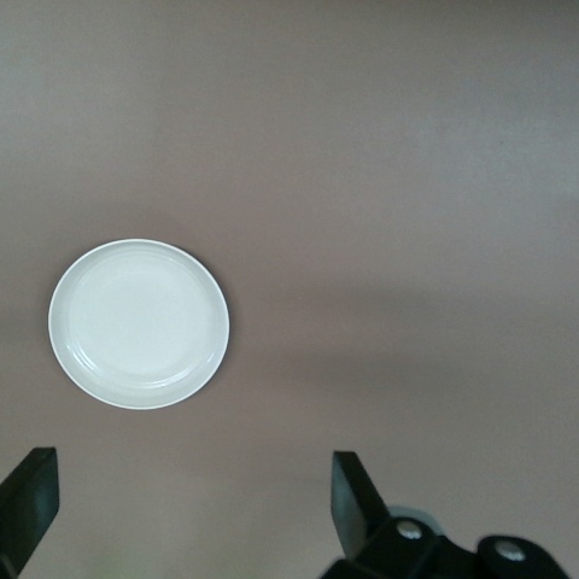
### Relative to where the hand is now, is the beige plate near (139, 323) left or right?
left

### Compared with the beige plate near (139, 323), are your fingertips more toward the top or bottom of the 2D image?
bottom

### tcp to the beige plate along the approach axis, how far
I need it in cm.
37.6 centimetres

